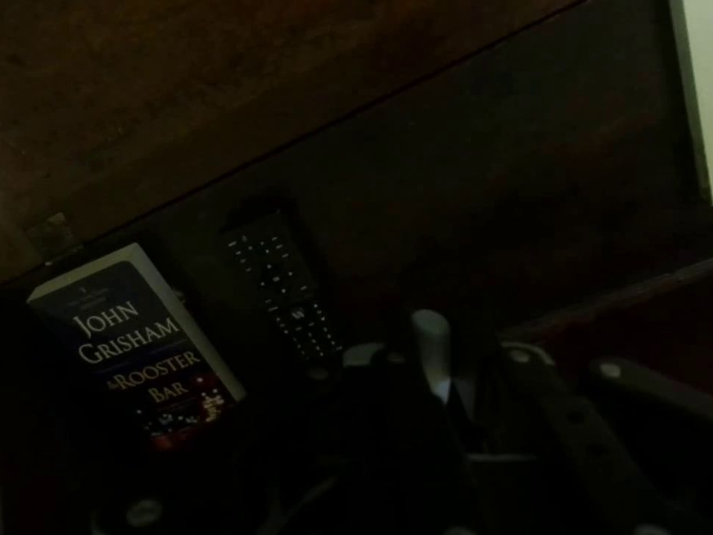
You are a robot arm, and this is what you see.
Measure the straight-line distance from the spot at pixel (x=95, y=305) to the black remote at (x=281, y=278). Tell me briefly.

Around 153 millimetres.

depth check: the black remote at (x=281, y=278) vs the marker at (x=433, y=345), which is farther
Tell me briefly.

The farther one is the black remote.

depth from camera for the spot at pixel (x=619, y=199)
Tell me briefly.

I'd estimate 406 millimetres.

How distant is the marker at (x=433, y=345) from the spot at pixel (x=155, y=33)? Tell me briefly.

Estimated: 316 millimetres.

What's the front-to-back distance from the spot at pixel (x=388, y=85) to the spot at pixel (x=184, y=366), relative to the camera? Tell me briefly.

The spot at pixel (x=184, y=366) is farther by 90 millimetres.

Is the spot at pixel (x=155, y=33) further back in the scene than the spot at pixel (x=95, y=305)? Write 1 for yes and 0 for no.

0

